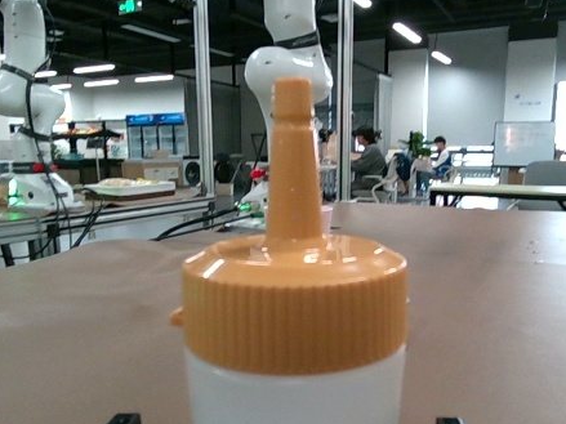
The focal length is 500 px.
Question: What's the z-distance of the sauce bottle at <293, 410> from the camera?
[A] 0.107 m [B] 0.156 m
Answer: A

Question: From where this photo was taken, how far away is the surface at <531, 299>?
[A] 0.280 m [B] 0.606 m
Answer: B

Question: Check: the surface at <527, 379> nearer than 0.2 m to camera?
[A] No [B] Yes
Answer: A

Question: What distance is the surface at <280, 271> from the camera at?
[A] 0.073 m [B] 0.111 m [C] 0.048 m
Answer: B

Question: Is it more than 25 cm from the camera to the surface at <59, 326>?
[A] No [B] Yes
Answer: B

